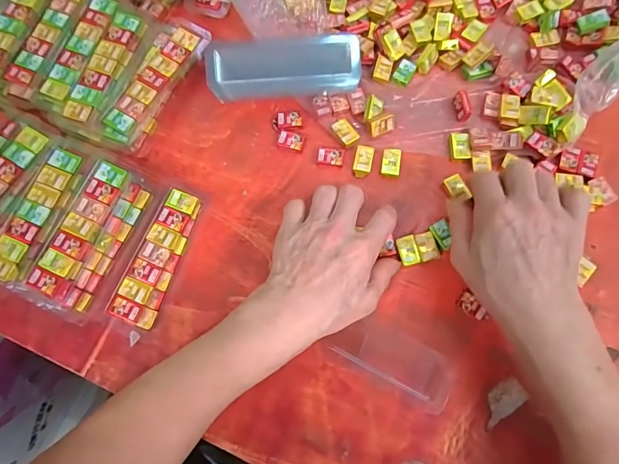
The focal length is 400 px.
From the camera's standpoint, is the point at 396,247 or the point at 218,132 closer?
the point at 396,247

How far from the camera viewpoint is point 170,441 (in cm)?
26.9

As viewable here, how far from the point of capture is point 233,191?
38.4 centimetres

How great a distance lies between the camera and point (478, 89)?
1.318ft

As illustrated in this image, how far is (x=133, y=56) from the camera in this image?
39.5 cm

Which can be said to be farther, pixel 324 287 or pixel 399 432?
pixel 399 432

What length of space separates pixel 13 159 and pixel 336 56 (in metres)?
0.311

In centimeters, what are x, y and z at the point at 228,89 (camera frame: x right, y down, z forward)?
(-7.7, -13.5, 38.2)

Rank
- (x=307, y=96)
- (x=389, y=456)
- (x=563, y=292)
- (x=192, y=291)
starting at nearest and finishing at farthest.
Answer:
(x=563, y=292), (x=389, y=456), (x=192, y=291), (x=307, y=96)

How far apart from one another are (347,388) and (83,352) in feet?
0.750

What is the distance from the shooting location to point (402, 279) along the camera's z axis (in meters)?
0.358

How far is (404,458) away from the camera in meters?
0.324

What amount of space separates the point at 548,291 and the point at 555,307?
0.011 m

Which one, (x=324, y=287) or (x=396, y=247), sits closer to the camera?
(x=324, y=287)

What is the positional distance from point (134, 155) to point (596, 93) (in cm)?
42.7

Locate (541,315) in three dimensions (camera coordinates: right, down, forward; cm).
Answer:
(15.4, 5.5, 26.8)

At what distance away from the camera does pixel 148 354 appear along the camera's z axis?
0.347 metres

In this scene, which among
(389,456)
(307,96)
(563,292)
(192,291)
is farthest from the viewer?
(307,96)

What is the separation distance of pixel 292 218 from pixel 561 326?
0.663 feet

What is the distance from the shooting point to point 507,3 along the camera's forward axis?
41.7cm

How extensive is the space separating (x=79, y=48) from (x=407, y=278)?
388mm

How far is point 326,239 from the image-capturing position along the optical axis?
0.303m

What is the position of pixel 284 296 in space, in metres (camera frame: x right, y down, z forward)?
(-0.018, 0.046, 0.290)
